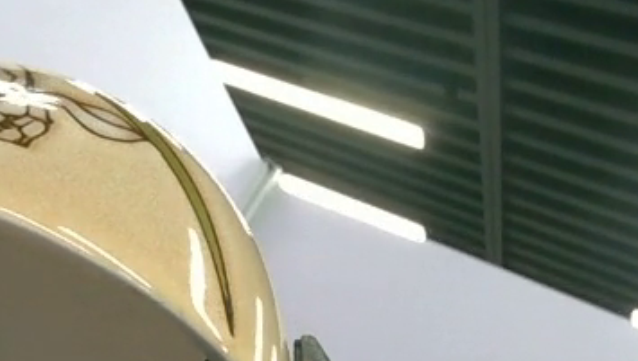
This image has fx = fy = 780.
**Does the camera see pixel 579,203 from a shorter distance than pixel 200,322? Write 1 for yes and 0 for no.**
0

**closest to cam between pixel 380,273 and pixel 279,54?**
Pixel 380,273, I think.

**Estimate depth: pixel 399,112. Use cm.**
Close to 296 centimetres.

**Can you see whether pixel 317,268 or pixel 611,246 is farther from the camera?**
The more distant is pixel 611,246.

